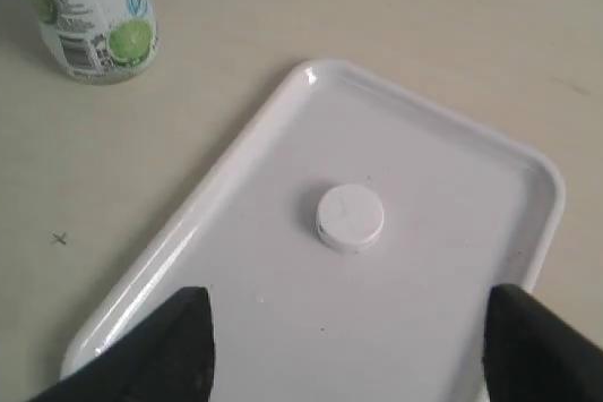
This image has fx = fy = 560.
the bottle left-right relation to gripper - left
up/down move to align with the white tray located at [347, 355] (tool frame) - down 5 inches
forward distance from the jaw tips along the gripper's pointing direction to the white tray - 6 inches
